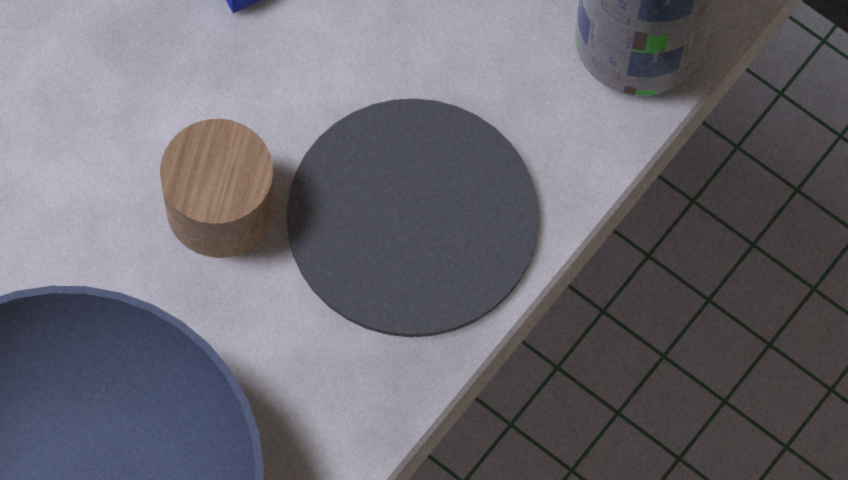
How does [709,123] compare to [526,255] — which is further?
[709,123]

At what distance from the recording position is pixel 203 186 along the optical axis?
1.229 metres

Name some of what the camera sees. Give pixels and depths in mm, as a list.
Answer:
- coaster (412, 217): 1263 mm

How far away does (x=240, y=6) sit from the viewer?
4.242ft

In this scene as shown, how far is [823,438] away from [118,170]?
37.76 inches

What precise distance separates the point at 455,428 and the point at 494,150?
874 millimetres

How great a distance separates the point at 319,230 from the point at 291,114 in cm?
5.3

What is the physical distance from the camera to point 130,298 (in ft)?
3.927

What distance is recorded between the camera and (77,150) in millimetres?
1275

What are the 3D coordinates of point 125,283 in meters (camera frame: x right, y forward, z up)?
(-0.117, 1.256, -0.017)

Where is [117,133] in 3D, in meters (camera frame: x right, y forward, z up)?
(-0.123, 1.278, 0.043)

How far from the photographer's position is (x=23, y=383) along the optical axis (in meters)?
1.225

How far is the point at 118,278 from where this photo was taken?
49.47 inches

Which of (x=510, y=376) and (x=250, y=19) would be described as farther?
(x=510, y=376)

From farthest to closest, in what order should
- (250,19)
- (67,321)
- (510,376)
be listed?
(510,376), (250,19), (67,321)

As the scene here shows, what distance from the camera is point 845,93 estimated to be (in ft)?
7.288

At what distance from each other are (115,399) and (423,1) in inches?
8.29

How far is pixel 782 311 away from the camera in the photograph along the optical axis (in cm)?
216.5
